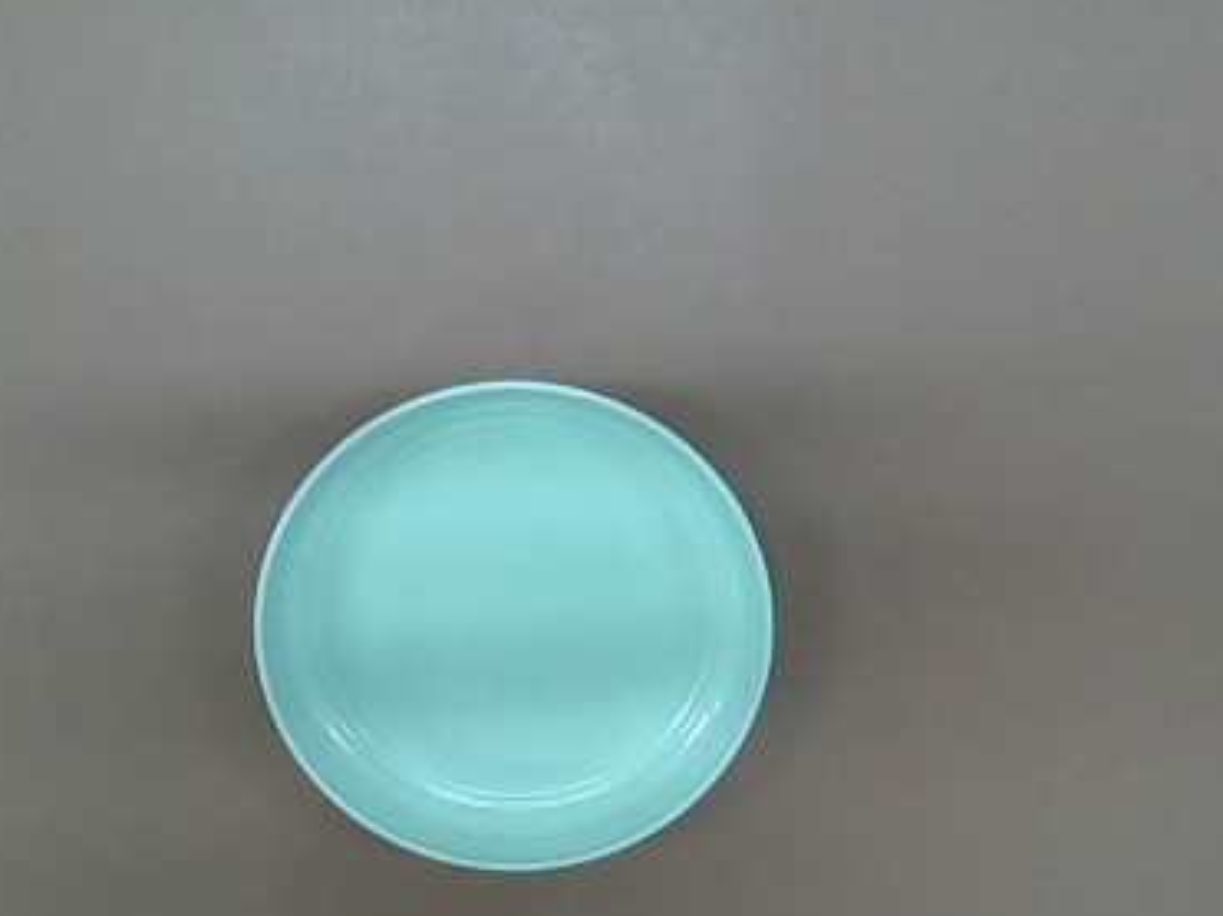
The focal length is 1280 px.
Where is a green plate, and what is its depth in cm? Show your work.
Pixel: (515, 584)
Opposite edges: (255, 626), (769, 626)
Apparent size = 769 − 255 = 514 px
Real size ≈ 19.7 cm
Distance = focal length × real size ÷ apparent size = 1280 × 19.7 ÷ 514 = 49.1 cm
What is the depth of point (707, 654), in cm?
50.7
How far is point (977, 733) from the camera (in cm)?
53.1
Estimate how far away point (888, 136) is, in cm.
46.7
